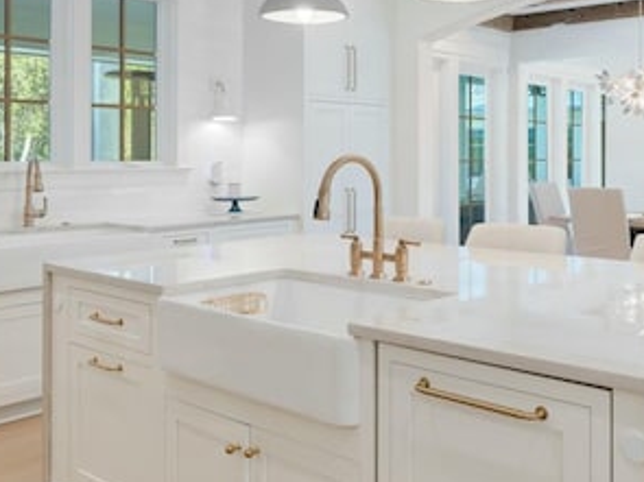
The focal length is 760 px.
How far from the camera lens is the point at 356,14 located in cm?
513

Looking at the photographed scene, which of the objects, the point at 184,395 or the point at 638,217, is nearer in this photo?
the point at 184,395

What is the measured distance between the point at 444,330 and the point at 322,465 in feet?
1.60

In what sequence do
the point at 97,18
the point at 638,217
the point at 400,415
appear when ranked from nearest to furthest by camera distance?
the point at 400,415
the point at 97,18
the point at 638,217

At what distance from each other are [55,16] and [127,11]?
0.45 m

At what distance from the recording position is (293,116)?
500 centimetres

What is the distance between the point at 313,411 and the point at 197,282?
28.8 inches

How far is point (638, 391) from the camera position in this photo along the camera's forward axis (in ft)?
4.07

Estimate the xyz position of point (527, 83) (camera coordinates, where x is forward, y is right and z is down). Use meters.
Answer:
(7.89, 2.22, -1.70)

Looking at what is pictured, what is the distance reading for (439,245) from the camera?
3.17 meters

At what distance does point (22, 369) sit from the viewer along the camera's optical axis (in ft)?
13.2

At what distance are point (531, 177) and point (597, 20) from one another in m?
1.87

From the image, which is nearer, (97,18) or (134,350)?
(134,350)

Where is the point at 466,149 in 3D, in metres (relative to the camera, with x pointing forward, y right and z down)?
(7.37, 1.43, -0.91)

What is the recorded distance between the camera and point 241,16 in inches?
208

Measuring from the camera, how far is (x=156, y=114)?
513cm

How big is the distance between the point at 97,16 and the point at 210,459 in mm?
3433

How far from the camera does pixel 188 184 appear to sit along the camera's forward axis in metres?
5.19

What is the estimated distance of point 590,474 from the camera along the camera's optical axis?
52.4 inches

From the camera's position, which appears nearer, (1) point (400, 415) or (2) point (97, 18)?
(1) point (400, 415)

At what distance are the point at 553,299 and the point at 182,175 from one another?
3.61 m

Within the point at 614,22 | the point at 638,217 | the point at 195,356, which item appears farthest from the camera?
the point at 614,22

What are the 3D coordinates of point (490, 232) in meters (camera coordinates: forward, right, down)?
(3.13, 0.71, -0.03)
